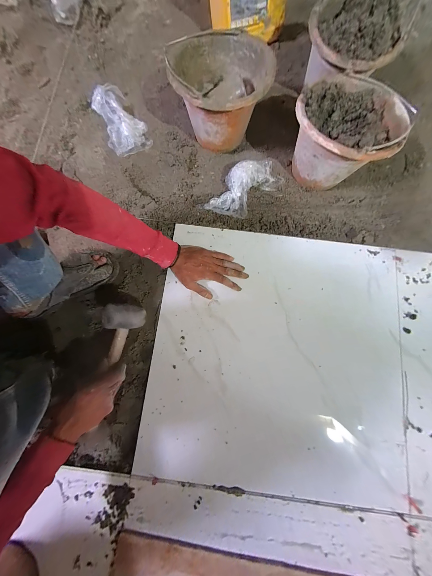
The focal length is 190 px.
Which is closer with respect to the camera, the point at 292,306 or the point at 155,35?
the point at 292,306

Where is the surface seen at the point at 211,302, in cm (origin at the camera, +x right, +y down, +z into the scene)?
(-1.1, 3.8, 47.6)

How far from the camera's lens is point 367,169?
0.598m

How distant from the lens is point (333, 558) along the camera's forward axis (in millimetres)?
388

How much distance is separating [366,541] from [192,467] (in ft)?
1.313

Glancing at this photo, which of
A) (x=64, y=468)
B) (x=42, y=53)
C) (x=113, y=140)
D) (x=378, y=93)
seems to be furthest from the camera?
(x=42, y=53)

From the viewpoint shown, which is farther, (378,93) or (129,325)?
(378,93)

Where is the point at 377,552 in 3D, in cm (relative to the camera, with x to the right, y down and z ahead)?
(34.1, 55.7, 39.3)

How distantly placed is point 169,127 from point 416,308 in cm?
89.8

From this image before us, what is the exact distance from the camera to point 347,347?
45.0cm

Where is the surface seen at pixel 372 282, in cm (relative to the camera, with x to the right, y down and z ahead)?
(40.9, -1.3, 48.6)

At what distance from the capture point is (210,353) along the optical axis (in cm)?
45.4

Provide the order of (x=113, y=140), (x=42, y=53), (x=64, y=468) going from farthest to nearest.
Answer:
(x=42, y=53), (x=113, y=140), (x=64, y=468)

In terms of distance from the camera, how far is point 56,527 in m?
0.383

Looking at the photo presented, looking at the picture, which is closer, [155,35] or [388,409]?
[388,409]

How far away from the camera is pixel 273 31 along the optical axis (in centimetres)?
63.2

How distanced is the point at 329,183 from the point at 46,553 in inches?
42.02

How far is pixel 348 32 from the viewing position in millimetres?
462

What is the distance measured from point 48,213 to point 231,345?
414 millimetres

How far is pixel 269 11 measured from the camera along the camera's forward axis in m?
0.594

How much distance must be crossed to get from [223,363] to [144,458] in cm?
26.4

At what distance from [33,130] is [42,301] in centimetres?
60.0

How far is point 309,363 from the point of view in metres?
0.449
